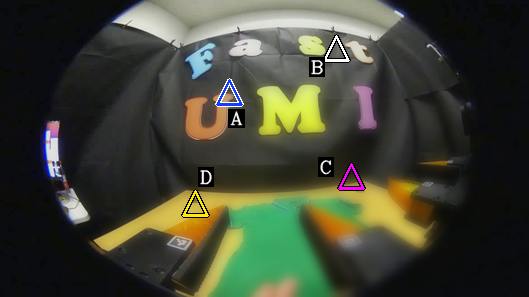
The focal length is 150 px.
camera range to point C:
68.0 cm
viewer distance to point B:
67.6 cm
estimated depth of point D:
57.1 cm
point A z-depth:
74.6 cm
